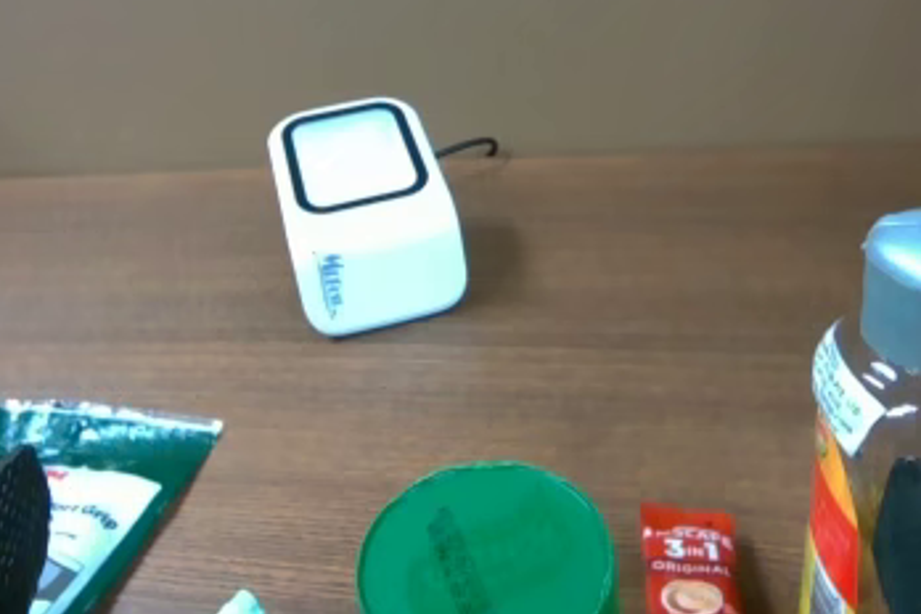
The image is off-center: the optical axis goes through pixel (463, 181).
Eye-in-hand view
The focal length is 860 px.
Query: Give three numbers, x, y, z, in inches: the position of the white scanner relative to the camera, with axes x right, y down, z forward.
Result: (-2.1, 0.1, 18.0)
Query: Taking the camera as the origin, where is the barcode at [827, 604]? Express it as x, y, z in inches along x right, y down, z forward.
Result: (3.7, 4.3, 8.8)
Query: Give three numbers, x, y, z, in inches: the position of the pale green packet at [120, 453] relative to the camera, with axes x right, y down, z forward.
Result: (-6.1, 4.8, 15.1)
